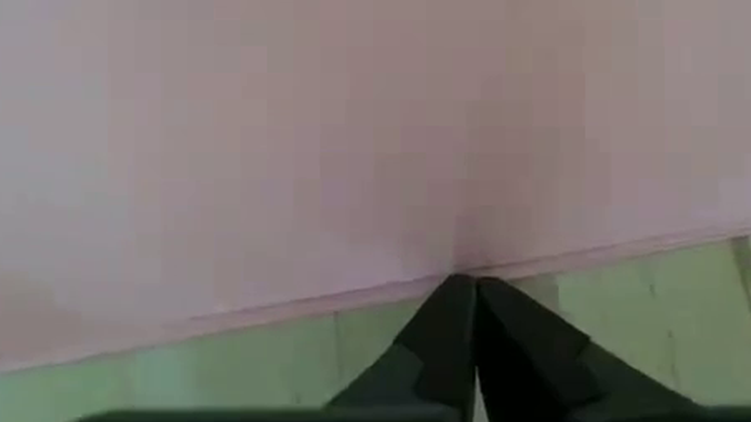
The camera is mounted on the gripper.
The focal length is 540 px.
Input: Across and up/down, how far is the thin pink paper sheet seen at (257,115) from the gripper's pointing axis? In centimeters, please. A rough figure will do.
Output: Shift 4 centimeters left and 4 centimeters up.
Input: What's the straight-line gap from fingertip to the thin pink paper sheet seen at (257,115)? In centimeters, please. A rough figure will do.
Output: Looks like 6 centimeters.
